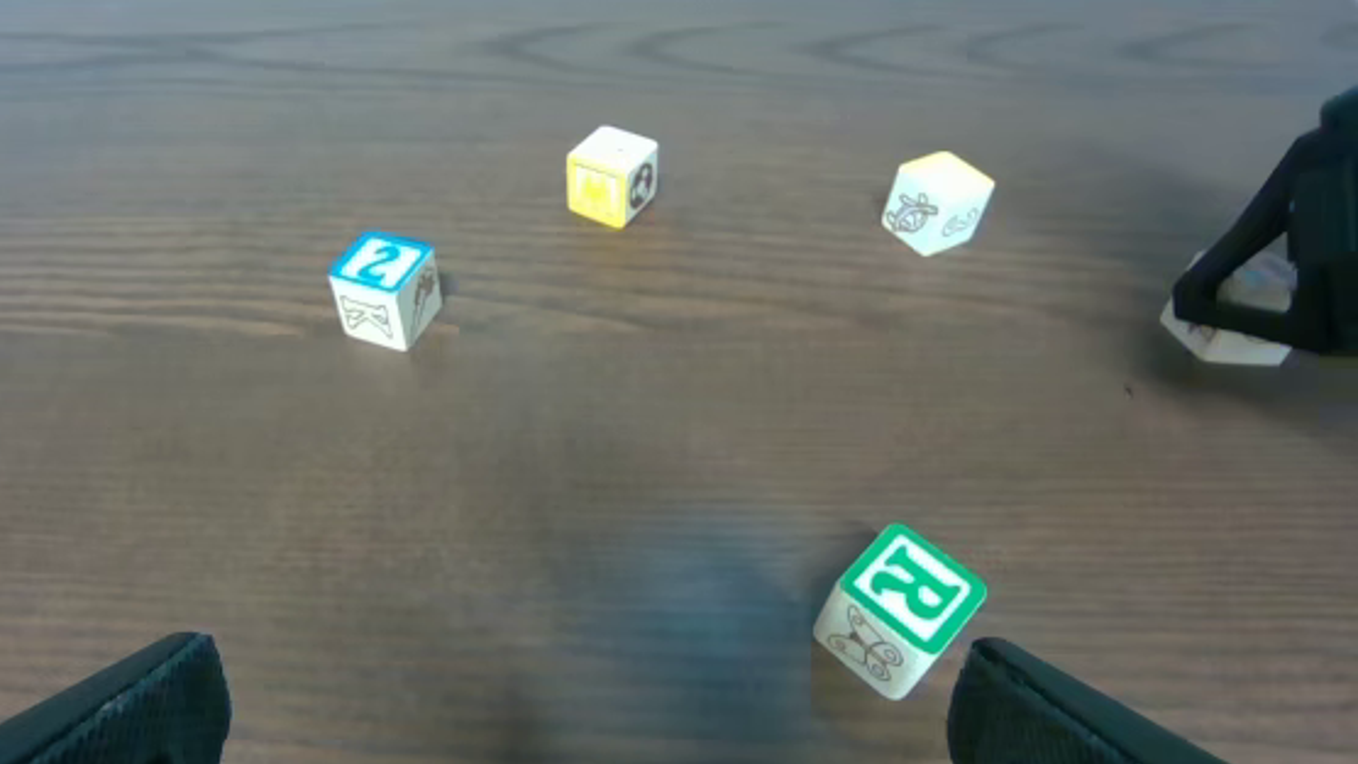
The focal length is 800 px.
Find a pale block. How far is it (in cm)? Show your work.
Pixel: (936, 203)
Edges: (913, 248), (957, 160)
Size in pixels = √((957 − 913)² + (248 − 160)²) = 98 px
True size ≈ 4.0 cm
Depth = focal length × true size / size in pixels = 800 × 4.0 / 98 = 32.7 cm
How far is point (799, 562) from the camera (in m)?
0.247
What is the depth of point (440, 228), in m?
0.359
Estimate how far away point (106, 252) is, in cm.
34.5
